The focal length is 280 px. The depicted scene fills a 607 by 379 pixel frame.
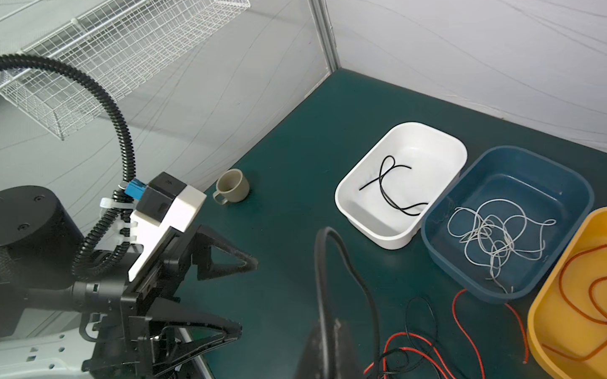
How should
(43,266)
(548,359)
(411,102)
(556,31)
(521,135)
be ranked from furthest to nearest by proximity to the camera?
1. (411,102)
2. (521,135)
3. (556,31)
4. (548,359)
5. (43,266)

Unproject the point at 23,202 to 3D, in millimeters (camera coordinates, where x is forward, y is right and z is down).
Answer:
(258, -231, 9)

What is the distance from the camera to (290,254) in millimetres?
575

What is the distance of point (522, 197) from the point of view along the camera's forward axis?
1.538 feet

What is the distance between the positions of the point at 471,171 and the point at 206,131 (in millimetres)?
615

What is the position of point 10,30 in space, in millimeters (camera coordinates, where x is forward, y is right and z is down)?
(462, -443, -228)

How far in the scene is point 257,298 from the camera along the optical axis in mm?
550

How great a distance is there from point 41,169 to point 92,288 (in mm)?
422

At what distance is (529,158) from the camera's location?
449 millimetres

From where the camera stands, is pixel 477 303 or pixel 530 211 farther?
pixel 530 211

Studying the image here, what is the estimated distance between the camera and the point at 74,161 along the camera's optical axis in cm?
59.9

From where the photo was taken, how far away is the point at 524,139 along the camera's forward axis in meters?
0.535

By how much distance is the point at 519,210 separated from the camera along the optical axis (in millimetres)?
460

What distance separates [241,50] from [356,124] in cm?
34.0

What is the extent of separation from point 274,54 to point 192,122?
279 millimetres

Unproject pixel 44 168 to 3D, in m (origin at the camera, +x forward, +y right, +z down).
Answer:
(0.575, -0.482, -0.039)

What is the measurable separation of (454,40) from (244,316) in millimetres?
666

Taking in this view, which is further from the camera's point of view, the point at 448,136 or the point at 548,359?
the point at 448,136

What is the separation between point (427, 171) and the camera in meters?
0.564

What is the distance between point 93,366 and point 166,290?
14.2 cm

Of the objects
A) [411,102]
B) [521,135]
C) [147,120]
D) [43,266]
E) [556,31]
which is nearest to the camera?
[43,266]

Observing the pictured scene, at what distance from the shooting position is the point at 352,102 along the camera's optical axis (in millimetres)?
780
